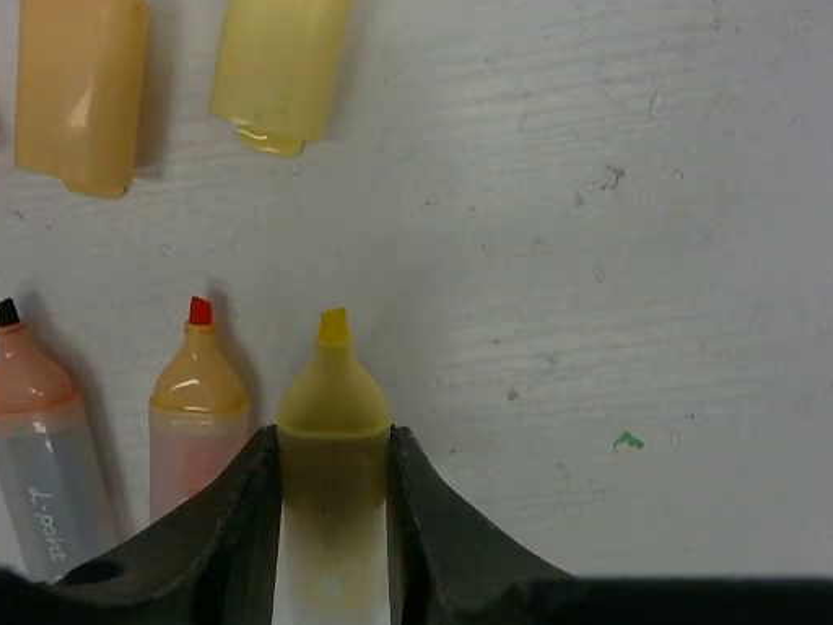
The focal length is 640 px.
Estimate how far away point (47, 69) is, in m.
0.121
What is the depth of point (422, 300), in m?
0.153
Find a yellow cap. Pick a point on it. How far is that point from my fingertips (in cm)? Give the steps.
Where the fingertips would meet: at (346, 432), depth ≈ 14.8 cm
Yellow cap: at (285, 21), depth ≈ 11.9 cm
Forward = object depth − fingertip depth = 11.9 − 14.8 = -2.9 cm
Right of the fingertips ≈ -1.0 cm
Down from the fingertips ≈ -8.2 cm
Distance = √(forward² + right² + down²) = √((-2.9)² + (-1.0)² + (-8.2)²) = 8.8 cm
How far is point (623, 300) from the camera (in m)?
0.154
